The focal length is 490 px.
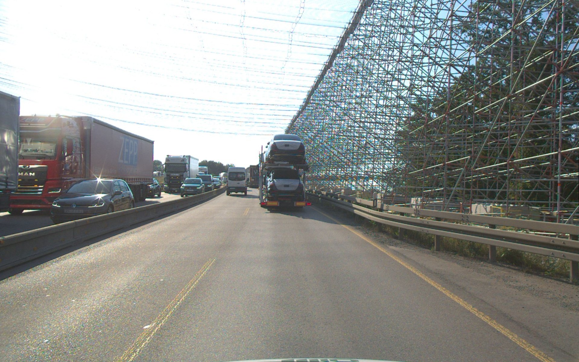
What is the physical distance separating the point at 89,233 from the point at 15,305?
610cm

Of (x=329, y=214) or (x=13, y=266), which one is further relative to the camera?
(x=329, y=214)

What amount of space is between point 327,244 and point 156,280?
5.49m

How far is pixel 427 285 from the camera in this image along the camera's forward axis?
7.36 meters

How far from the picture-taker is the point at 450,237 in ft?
39.2

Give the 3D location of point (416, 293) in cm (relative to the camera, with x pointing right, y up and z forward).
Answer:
(171, -154, 683)

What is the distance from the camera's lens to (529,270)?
867 centimetres

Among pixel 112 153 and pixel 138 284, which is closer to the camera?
pixel 138 284

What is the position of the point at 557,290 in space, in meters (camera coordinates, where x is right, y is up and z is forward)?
(3.82, -1.55, 7.07)

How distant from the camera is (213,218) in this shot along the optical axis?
18945 mm

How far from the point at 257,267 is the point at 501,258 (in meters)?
5.12

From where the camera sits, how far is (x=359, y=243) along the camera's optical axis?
1219cm

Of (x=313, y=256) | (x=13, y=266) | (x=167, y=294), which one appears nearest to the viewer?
(x=167, y=294)

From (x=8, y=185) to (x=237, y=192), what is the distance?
31.7 metres

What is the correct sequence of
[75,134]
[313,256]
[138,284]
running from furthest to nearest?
[75,134] > [313,256] > [138,284]

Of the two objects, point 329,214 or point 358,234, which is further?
point 329,214

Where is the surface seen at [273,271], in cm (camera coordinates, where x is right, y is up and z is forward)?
(-36, -153, 839)

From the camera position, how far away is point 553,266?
8691 millimetres

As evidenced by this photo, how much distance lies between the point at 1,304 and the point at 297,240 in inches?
303

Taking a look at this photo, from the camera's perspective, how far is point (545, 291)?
701 cm

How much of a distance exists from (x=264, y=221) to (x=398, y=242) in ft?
22.2

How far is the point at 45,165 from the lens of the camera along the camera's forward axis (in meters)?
18.4

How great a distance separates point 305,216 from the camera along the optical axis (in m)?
20.8
